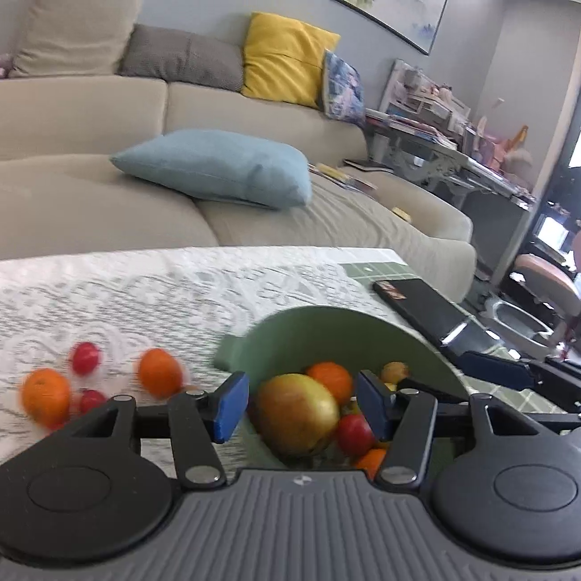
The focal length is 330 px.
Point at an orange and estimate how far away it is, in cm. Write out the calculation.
Pixel: (333, 376)
Edges: (316, 363), (351, 395)
Size in the image = √((351 - 316)² + (395 - 363)²) = 47 px
Actual size ≈ 4.3 cm
Distance from the camera = focal length · actual size / size in the image = 330 · 4.3 / 47 = 30.2 cm
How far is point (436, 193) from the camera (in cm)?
196.2
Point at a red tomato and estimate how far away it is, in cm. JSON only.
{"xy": [355, 438], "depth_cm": 22.7}
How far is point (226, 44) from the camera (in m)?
1.034
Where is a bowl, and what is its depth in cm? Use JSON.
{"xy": [293, 339], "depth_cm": 29.0}
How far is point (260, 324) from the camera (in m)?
0.253
